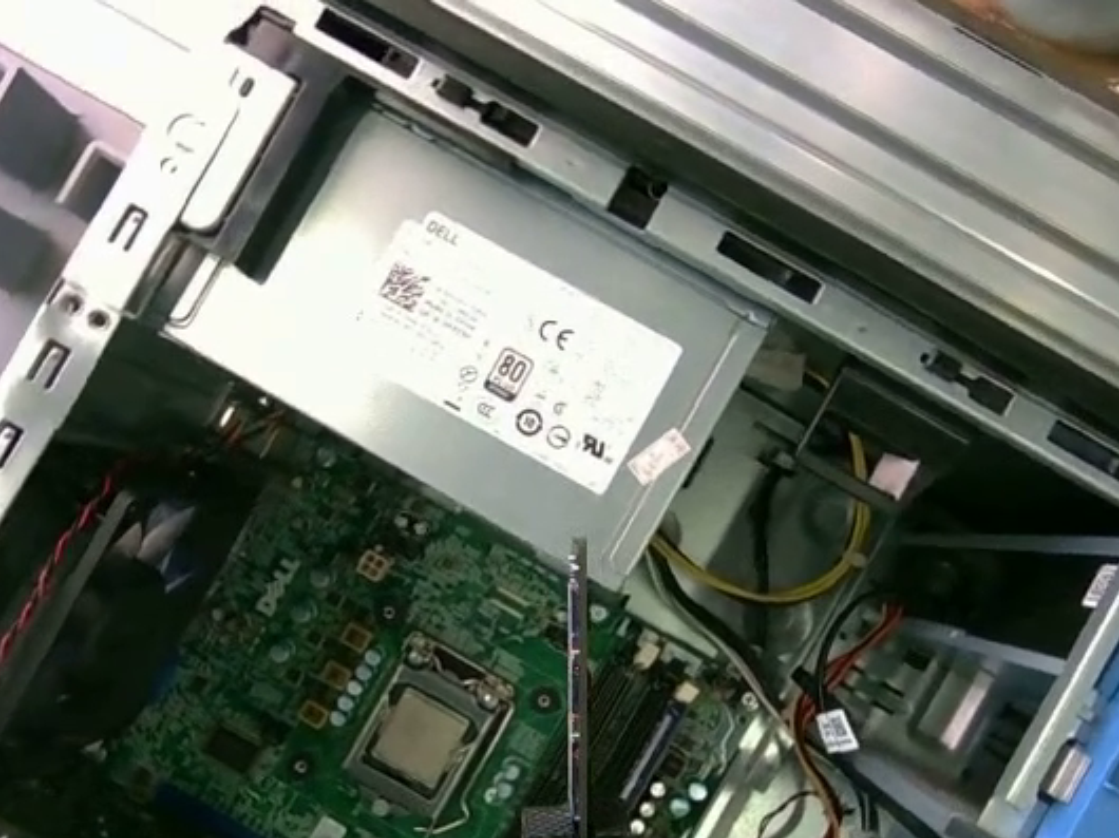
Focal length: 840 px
Would the grey sheet-metal power supply @ (471, 340) need a longer hook than the square metal CPU socket @ (421, 739) to pull it in to the camera?
No
If this photo were turned upside down, which would then appear lower in it: the grey sheet-metal power supply @ (471, 340) or the square metal CPU socket @ (421, 739)?
The grey sheet-metal power supply
If the arm drove the camera straight at either of the square metal CPU socket @ (421, 739) or the grey sheet-metal power supply @ (471, 340) at the same speed, which would leave more time to stop before impact?
The square metal CPU socket
